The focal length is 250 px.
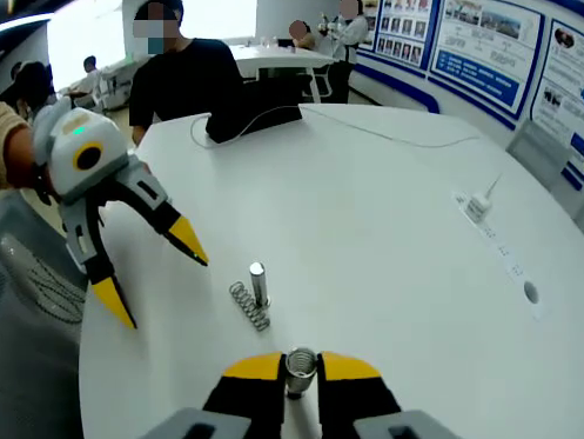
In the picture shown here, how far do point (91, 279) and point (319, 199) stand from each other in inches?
11.59

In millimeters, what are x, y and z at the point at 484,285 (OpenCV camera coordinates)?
(254, 83, 246)

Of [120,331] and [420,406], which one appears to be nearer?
[420,406]

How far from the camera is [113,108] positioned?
3.037m

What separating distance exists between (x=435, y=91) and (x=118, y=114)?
4.379 meters

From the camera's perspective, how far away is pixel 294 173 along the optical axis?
39.4 centimetres

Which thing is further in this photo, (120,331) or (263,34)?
(263,34)

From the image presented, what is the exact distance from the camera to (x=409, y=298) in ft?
0.777

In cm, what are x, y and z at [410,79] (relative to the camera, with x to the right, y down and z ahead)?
(137.0, -169.0, 235.4)

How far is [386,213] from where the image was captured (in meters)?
0.335

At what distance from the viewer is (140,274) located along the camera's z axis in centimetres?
24.3

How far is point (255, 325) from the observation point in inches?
8.27

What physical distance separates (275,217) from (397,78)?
10.406ft

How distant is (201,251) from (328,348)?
143 mm

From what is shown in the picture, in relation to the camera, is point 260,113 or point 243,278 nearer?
point 243,278

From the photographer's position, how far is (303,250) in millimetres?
281

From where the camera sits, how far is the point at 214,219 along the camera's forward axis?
0.312 meters
